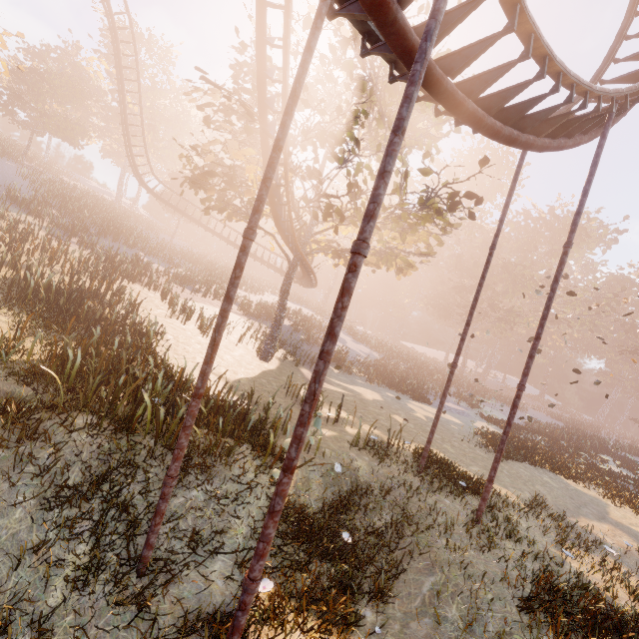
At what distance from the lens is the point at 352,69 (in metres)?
14.8

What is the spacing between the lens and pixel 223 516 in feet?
20.7

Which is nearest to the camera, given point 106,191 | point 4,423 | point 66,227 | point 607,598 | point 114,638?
point 114,638

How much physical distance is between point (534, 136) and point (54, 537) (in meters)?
13.0

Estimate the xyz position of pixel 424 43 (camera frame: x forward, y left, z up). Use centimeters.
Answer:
(356, -117, 308)

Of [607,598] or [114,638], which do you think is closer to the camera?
[114,638]

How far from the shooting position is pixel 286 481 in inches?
141

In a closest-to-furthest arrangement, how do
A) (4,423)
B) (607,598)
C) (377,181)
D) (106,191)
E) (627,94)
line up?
(377,181) < (4,423) < (607,598) < (627,94) < (106,191)

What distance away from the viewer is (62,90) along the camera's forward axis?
125ft

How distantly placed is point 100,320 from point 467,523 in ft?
48.4

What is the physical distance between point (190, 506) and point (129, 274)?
18.6 meters

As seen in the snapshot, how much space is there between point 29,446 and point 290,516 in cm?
509

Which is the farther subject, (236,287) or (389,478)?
(389,478)

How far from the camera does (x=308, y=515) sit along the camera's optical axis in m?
7.50

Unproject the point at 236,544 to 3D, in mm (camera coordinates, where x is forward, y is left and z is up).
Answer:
(6066, 1583, -4275)

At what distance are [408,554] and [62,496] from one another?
698 centimetres

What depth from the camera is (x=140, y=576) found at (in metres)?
4.84

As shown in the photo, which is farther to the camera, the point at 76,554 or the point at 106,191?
the point at 106,191

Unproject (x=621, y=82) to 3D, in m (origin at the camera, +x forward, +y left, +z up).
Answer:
(10.70, -10.11, 7.94)

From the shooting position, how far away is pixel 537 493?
13148 millimetres

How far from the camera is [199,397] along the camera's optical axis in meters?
4.93

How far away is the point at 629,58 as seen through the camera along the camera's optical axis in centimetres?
1071

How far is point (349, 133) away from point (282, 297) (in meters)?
9.29
